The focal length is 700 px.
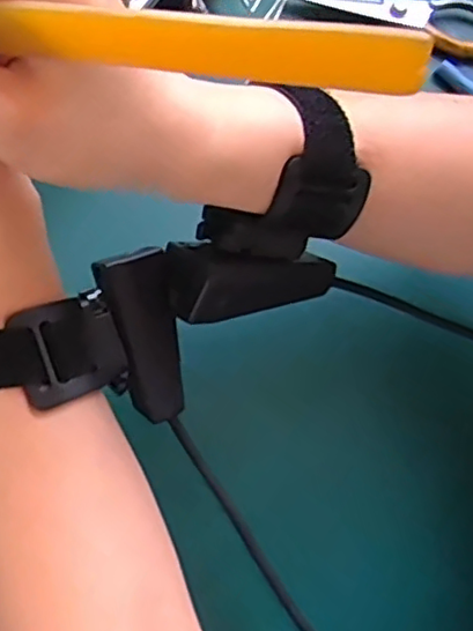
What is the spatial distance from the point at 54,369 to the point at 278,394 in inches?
7.63

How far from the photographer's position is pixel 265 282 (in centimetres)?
29.0

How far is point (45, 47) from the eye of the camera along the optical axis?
0.169 m

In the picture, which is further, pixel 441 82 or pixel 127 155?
pixel 441 82

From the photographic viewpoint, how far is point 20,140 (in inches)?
7.27

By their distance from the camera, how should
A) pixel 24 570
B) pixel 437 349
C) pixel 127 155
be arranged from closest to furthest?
pixel 127 155, pixel 24 570, pixel 437 349

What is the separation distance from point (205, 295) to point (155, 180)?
0.070m

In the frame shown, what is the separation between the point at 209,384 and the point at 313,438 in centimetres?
6.7

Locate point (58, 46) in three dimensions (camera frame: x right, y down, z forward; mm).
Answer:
(-45, -69, 168)

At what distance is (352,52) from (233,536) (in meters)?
0.304

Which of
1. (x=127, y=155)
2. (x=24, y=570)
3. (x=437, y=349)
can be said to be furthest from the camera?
(x=437, y=349)

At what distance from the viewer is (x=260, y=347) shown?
411mm

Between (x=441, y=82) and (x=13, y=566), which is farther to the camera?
(x=441, y=82)

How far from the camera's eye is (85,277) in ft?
1.018

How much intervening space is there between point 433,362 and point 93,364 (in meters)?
0.225

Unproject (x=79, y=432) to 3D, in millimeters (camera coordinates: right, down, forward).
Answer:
(-56, 41, 251)

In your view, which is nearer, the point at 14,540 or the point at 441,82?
the point at 14,540

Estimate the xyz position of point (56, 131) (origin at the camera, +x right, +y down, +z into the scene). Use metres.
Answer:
(-0.050, -0.051, 0.186)

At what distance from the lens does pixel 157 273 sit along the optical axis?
0.943 ft

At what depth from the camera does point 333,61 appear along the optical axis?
0.489ft

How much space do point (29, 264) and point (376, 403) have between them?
0.240m

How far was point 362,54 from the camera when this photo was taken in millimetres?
146

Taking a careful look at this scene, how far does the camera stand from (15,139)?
0.603 ft
